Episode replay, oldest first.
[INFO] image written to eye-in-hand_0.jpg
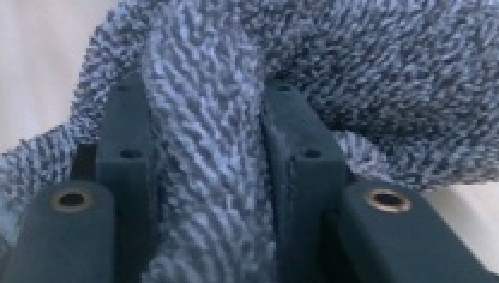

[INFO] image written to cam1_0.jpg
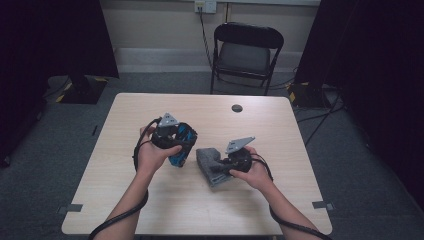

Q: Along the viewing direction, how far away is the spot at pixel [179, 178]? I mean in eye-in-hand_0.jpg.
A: It's 8.1 centimeters away.
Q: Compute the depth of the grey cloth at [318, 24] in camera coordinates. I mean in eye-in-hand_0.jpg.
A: About 9.8 centimeters from the camera.
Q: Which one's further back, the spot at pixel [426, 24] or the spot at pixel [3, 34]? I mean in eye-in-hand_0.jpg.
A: Looks like the spot at pixel [3, 34].
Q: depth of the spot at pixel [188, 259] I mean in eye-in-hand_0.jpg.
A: The spot at pixel [188, 259] sits about 7.4 centimeters away.
